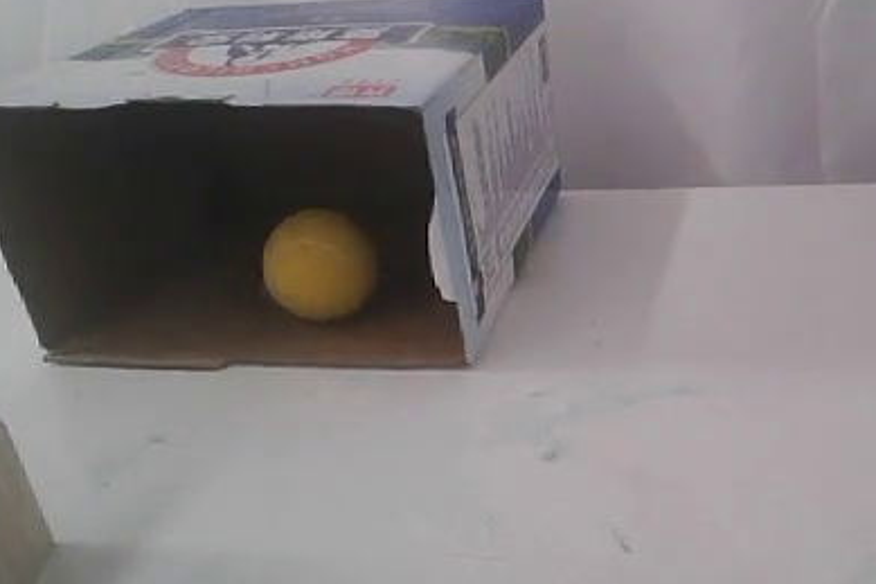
If this photo were rotated 90 degrees counterclockwise, would the box seen at (140,167) end up nearer the bottom or top? Return JSON.

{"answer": "bottom"}

To put the box seen at (140,167) at the image centre by turning the camera, should the camera turn left or right? Return JSON.

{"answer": "left"}

